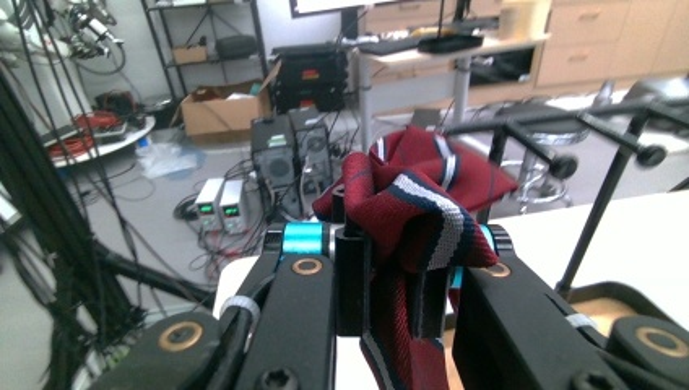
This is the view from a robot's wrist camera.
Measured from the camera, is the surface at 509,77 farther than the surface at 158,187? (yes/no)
yes
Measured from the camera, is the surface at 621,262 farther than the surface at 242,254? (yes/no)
no
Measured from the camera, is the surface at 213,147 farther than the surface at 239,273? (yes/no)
yes
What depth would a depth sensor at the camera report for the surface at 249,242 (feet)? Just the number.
4.8
